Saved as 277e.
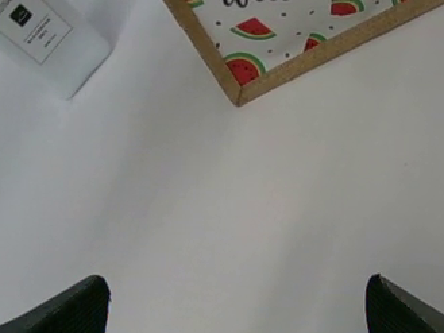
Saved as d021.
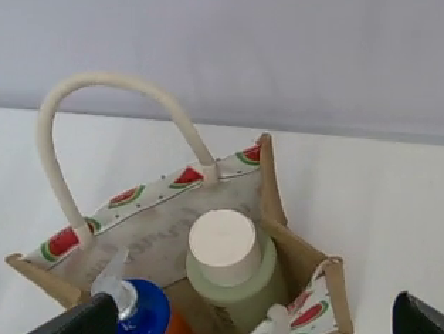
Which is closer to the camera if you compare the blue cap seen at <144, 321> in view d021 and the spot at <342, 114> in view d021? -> The blue cap seen at <144, 321> in view d021
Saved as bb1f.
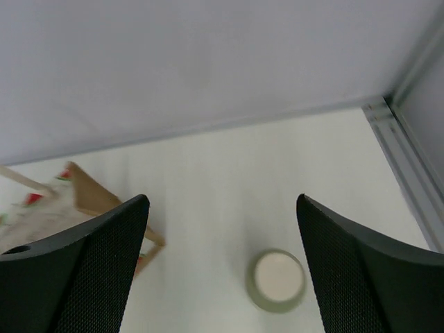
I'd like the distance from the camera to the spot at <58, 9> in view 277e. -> About 496 mm
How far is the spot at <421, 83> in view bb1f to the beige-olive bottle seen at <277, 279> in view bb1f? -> About 471 mm
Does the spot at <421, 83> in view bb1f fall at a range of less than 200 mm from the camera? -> No
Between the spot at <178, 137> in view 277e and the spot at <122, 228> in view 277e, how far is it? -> About 88 mm
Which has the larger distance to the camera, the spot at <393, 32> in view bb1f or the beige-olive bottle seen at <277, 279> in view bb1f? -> The spot at <393, 32> in view bb1f
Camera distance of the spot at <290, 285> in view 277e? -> About 330 mm
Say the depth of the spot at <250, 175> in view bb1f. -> About 508 mm
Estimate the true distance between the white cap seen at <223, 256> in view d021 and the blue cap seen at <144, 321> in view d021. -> About 72 mm
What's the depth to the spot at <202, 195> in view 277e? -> About 402 mm
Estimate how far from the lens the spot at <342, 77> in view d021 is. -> About 561 mm
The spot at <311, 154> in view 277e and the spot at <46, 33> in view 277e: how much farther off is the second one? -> About 125 mm
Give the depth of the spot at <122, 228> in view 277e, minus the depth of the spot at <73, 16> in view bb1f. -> 91 mm
